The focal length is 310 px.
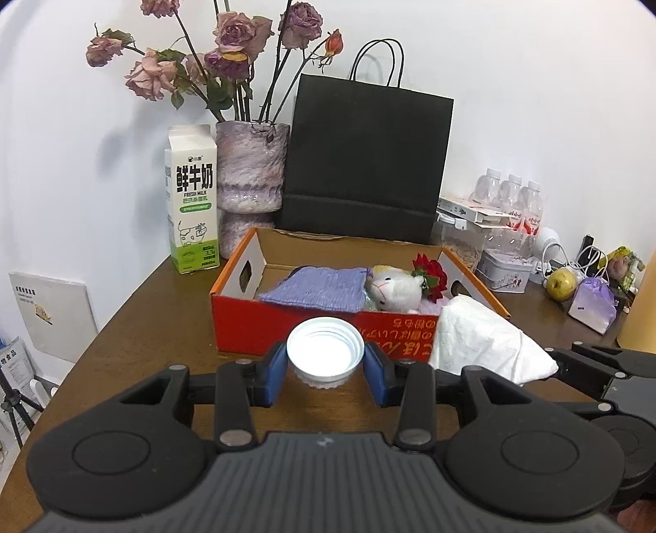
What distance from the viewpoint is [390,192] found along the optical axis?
466 mm

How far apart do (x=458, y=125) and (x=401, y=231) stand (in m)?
0.268

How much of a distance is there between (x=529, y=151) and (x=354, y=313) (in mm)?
586

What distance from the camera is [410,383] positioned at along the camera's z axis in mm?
89

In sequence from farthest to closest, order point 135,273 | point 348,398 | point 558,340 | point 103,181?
point 135,273 > point 103,181 > point 558,340 > point 348,398

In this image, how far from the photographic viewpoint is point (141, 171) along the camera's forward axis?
53.0 cm

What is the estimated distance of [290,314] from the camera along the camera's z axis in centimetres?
28.0

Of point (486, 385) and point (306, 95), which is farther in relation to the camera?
point (306, 95)

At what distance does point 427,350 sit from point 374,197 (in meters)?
0.262

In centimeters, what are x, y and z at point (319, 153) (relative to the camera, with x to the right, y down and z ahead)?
(-1.1, -18.4, 44.3)

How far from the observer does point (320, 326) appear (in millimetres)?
161

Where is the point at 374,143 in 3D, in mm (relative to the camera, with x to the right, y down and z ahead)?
(75, -199, 436)

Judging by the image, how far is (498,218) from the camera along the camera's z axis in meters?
0.461

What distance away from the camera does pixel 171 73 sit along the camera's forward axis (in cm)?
29.5

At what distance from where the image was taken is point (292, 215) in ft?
1.567

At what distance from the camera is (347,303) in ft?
0.903

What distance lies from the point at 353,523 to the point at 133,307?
407mm

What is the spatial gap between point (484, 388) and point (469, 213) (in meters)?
0.444

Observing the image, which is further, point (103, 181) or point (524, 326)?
point (103, 181)

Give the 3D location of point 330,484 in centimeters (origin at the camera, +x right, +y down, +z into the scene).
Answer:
(0.1, 3.8, 4.6)

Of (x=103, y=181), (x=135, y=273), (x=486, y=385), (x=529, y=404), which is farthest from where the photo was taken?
(x=135, y=273)

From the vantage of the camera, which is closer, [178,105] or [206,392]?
[206,392]

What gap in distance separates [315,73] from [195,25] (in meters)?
0.270
